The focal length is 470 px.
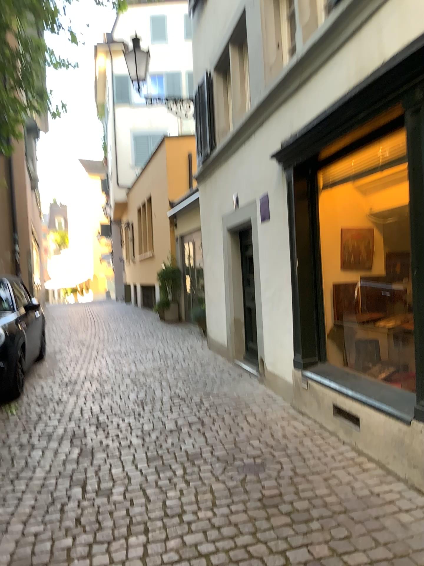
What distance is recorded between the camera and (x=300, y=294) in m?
4.28

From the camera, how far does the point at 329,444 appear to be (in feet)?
10.8

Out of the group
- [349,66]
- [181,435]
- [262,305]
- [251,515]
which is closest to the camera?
[251,515]

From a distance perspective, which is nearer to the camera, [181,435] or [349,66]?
[349,66]

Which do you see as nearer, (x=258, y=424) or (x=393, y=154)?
(x=393, y=154)

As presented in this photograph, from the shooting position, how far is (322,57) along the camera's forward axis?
11.6ft

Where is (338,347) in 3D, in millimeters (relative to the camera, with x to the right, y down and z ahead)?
(1157, 641, 4293)

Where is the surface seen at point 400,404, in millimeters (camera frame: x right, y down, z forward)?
(1127, 762, 2809)

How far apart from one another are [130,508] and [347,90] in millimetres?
2893

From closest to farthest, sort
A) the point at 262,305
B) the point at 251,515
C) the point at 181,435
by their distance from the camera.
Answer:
the point at 251,515, the point at 181,435, the point at 262,305

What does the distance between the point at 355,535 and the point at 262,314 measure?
287cm

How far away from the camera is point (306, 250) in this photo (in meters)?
4.21

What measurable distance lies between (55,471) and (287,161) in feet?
10.0

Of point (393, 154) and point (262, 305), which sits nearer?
point (393, 154)

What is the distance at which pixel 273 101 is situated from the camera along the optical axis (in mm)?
4410

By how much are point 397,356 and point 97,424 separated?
9.10 feet

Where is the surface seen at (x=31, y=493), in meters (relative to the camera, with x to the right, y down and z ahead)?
(-1.10, 1.32, 2.88)

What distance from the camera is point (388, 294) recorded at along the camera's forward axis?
4.32 metres

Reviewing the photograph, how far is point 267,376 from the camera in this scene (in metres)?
4.95

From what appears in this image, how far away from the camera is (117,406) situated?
457 cm

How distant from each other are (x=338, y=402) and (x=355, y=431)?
0.90 ft

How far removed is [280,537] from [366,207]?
9.39 feet

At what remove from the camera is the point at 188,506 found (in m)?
2.57
